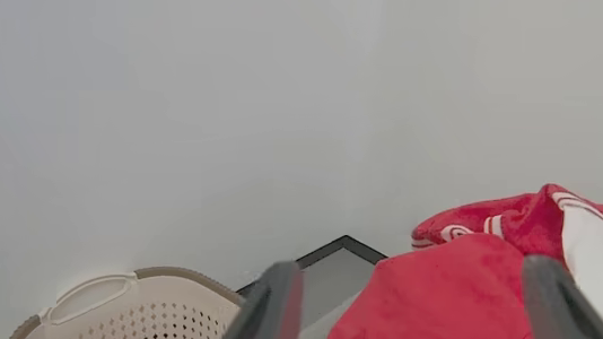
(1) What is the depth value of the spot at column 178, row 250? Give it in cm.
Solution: 78.8 cm
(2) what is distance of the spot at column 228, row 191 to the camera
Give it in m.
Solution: 0.806 m
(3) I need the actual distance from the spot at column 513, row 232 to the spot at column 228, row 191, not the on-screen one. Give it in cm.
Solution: 50.5 cm
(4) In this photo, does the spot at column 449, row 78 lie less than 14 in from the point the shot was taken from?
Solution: no
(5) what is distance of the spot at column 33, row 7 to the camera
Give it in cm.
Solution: 56.5 cm
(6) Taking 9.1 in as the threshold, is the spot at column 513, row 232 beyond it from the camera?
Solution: yes
